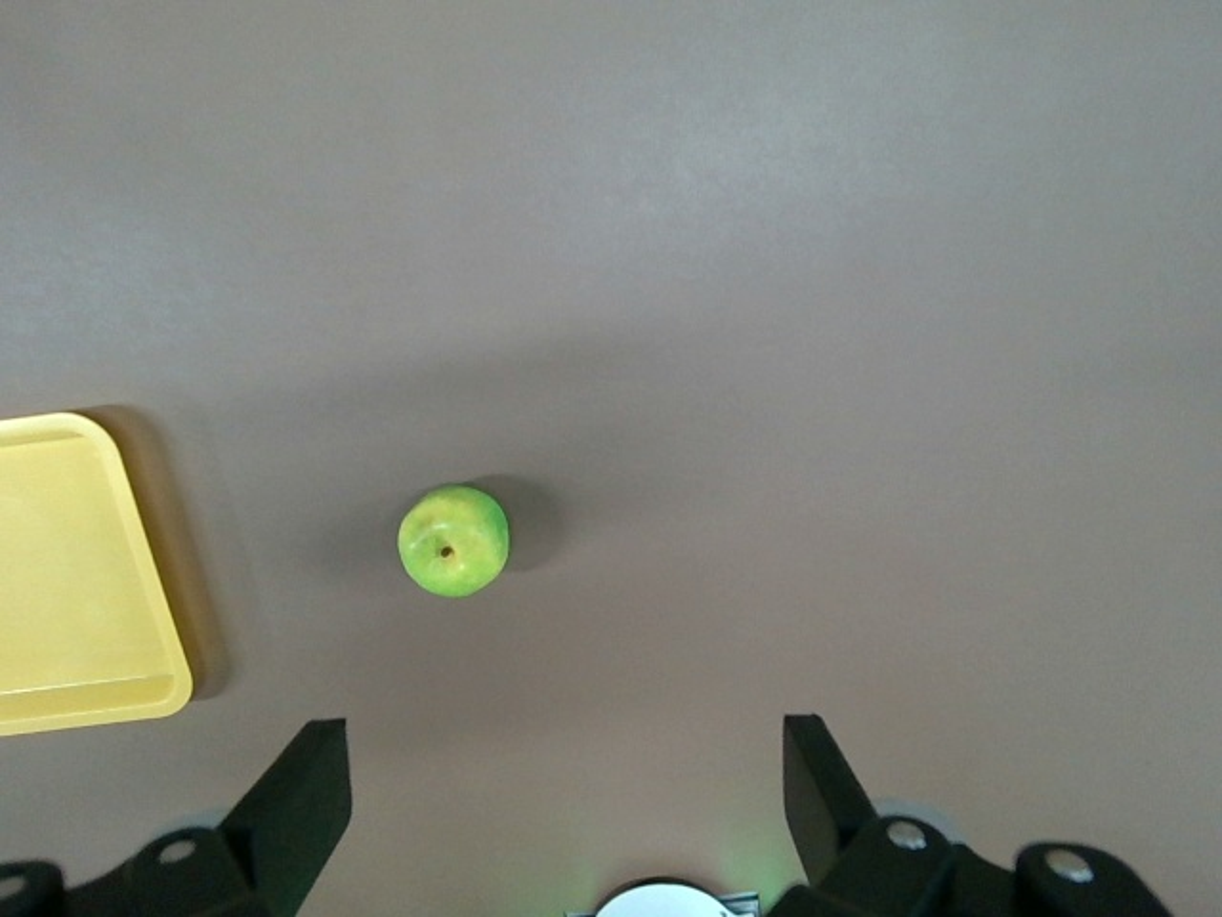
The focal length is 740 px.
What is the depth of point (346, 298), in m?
0.55
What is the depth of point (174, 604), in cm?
62.0
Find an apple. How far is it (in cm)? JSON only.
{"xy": [453, 543], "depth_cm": 52.4}
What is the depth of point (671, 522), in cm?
59.1
